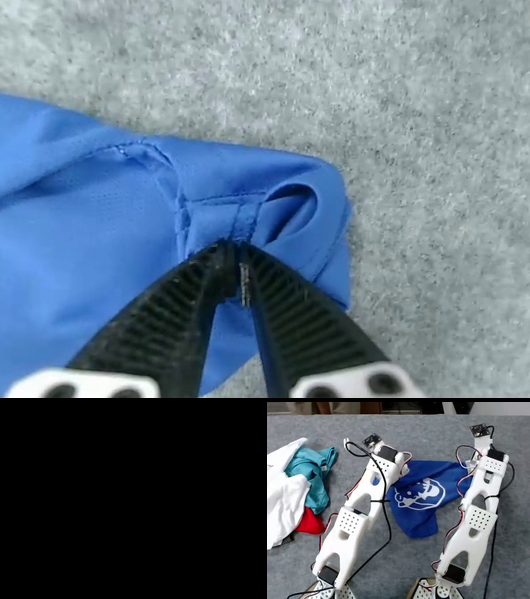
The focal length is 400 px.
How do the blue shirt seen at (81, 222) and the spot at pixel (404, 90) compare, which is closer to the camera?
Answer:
the blue shirt seen at (81, 222)
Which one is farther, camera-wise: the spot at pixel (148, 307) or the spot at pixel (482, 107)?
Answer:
the spot at pixel (482, 107)
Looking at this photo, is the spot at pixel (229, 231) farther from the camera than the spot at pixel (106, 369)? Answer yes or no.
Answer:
yes
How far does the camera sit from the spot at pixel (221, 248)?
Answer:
12.4 cm
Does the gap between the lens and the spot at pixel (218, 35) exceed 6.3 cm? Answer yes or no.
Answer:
yes
